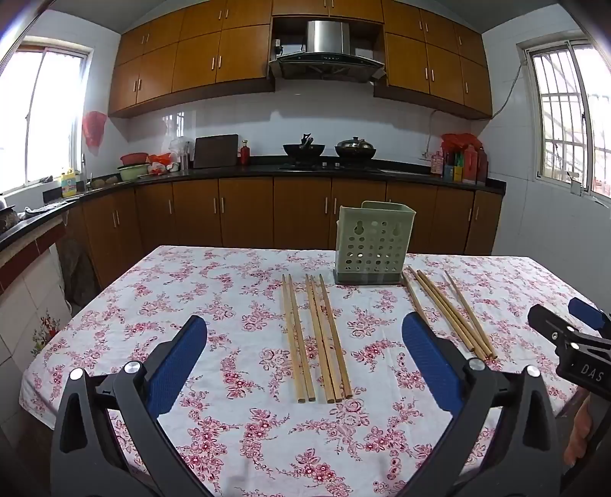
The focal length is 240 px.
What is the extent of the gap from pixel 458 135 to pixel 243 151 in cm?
202.3

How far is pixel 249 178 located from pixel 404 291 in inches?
51.78

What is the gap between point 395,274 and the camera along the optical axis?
420mm

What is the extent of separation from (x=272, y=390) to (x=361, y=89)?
7.354ft

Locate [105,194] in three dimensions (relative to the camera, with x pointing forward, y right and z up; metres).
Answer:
(1.133, -1.346, 0.363)

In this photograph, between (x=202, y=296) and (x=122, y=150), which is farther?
(x=122, y=150)

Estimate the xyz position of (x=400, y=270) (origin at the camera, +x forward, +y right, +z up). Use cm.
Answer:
(41.8, 18.0, -4.2)

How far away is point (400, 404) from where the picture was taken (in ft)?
0.620

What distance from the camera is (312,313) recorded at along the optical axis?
0.338 metres

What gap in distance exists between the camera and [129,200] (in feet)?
4.631

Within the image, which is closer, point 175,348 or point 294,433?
point 175,348

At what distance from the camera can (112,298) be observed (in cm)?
31.6

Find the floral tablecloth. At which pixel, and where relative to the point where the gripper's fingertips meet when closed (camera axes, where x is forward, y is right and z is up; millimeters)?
(237,428), offset (33, -62, -131)

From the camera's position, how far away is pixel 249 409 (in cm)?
18.7

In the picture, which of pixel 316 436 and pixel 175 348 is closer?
pixel 175 348

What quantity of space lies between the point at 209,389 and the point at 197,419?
40 mm

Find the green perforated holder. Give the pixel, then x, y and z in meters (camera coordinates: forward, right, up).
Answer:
[372,245], at (0.395, 0.117, 0.006)

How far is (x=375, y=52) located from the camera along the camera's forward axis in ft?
4.887

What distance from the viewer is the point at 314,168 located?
1529 millimetres
